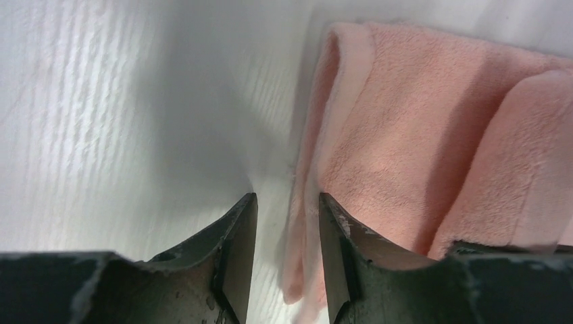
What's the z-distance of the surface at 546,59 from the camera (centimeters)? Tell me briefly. The estimated depth of the surface at 546,59 from the camera is 17.2 cm.
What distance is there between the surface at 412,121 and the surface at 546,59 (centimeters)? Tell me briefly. Straight-line distance, the surface at 412,121 to the surface at 546,59: 9.9 cm.
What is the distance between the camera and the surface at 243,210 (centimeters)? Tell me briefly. The camera is separated from the surface at 243,210 by 11.4 cm.
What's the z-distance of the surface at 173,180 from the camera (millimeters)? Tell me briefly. The surface at 173,180 is at a depth of 130 mm.
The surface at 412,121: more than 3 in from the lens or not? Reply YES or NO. YES
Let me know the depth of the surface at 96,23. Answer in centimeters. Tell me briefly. From the lens, the surface at 96,23 is about 9.7 cm away.
